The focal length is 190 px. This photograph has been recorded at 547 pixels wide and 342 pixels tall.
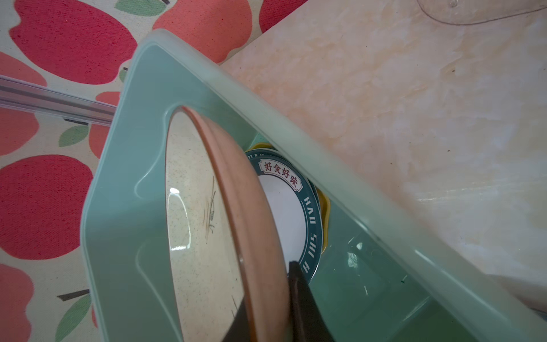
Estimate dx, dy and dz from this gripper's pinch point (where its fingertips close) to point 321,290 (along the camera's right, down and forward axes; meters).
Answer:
(0.064, 0.115, 0.171)

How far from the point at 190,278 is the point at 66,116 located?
500mm

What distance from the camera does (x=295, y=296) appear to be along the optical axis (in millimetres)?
70

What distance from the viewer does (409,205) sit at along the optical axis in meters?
0.221

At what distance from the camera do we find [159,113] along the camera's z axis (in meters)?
0.221

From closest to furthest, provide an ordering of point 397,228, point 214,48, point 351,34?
1. point 397,228
2. point 351,34
3. point 214,48

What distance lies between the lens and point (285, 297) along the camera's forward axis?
67 millimetres

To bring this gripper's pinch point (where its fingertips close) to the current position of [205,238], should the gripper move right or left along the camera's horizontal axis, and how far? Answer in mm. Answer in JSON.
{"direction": "left", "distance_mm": 63}

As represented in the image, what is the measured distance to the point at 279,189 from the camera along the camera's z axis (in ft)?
0.881

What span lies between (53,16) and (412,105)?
0.501 metres

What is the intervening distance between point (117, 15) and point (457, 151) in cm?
48.4

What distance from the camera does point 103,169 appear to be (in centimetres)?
21.9

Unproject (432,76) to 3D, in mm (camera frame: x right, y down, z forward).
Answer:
(177, -92, 217)

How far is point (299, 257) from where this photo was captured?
0.240m

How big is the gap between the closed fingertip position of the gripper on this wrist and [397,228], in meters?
0.059

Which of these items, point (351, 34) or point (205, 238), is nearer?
point (205, 238)

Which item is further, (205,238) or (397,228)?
(205,238)

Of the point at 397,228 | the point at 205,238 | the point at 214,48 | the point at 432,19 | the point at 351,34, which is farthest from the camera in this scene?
the point at 214,48

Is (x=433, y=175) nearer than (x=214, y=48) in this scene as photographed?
Yes

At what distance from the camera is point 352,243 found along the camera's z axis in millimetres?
248

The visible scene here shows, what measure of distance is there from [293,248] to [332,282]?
0.073 metres

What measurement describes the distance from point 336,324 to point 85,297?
0.476m

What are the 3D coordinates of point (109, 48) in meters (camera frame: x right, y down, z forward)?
(-0.295, -0.189, 0.337)

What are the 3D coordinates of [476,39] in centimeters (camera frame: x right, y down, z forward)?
(20.9, -12.1, 19.9)

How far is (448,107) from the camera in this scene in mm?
208

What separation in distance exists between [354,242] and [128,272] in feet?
0.913

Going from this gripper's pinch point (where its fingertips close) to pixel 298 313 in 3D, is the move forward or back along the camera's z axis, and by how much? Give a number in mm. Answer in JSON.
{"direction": "back", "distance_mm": 31}
